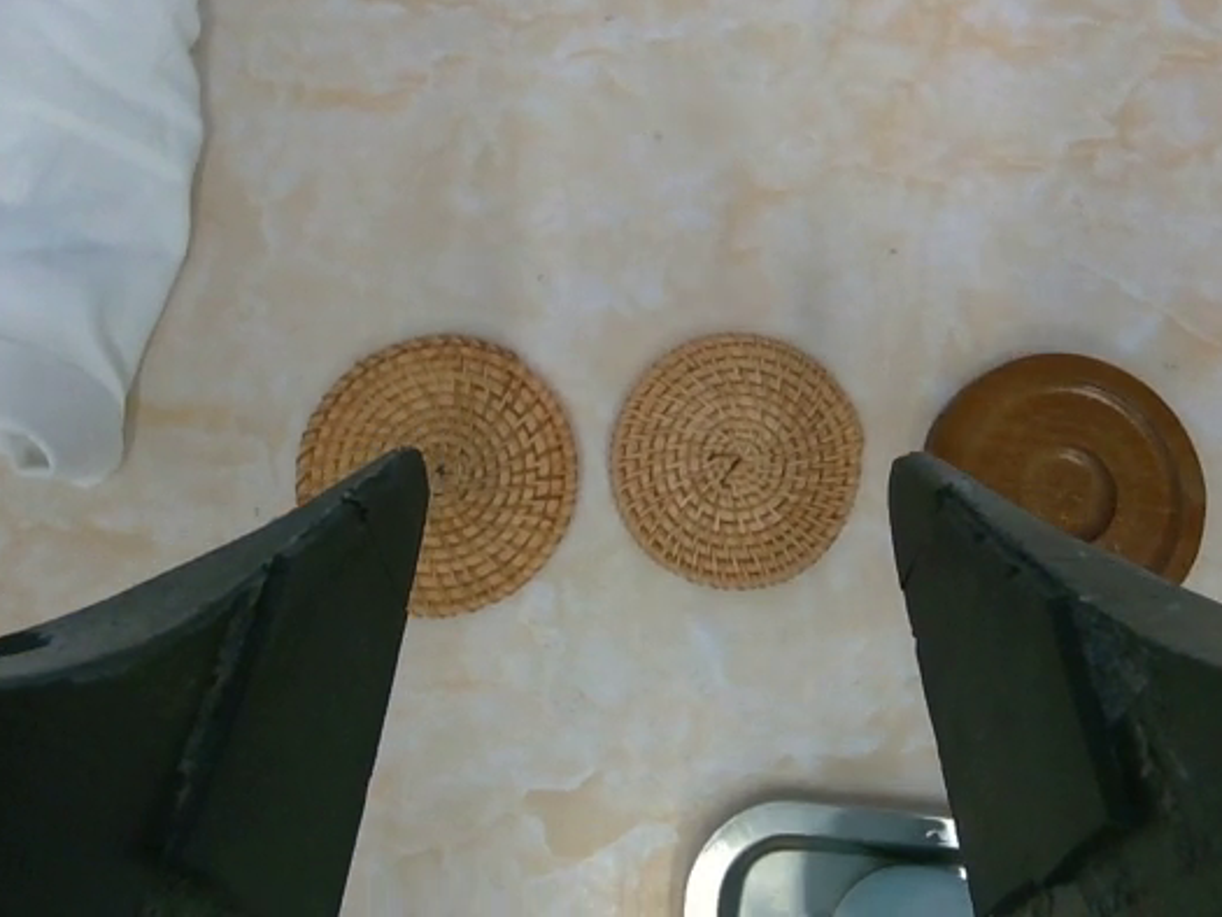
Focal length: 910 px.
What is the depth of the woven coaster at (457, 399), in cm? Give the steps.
Physical size ≈ 10.7 cm
Edge pixels: (351, 371), (543, 563)
Apparent size = √((543 − 351)² + (563 − 371)²) = 272 px
Depth = focal length × physical size ÷ apparent size = 910 × 10.7 ÷ 272 = 35.8 cm
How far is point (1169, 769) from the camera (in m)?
0.07
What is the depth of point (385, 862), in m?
0.33
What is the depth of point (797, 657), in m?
0.35
